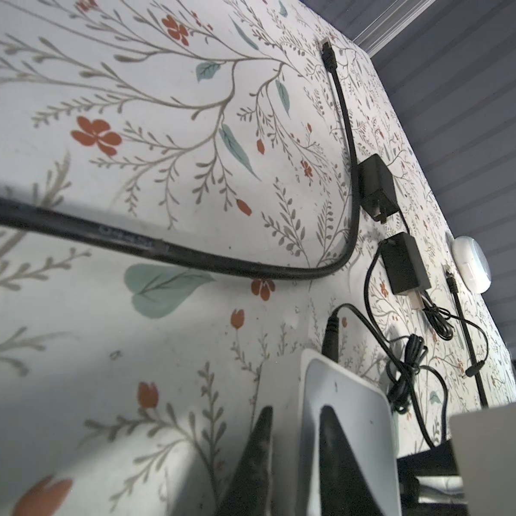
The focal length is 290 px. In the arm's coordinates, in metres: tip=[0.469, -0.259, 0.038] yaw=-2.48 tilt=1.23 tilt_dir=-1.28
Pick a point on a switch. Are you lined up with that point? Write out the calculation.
Switch: pixel (345, 402)
Where the gripper would land if it went straight down: (294, 426)
Error right in the image ≈ 0.028 m
Error up in the image ≈ 0.010 m
Image right, in the arm's axes = (cos(yaw), sin(yaw)) = (cos(-2.48), sin(-2.48)) = (-0.789, -0.614)
Image up, in the arm's axes = (-sin(yaw), cos(yaw)) = (0.614, -0.789)
Move = error right × image right + error up × image up = 0.028 × (-0.789, -0.614) + 0.010 × (0.614, -0.789) = (-0.016, -0.025) m
Goal = tip + move = (0.469, -0.259) + (-0.016, -0.025) = (0.453, -0.284) m
Distance to move = √((-0.016)² + (-0.025)²) = 0.030 m
Lined up (within 0.02 m)? 0.030 ≥ 0.02, so no
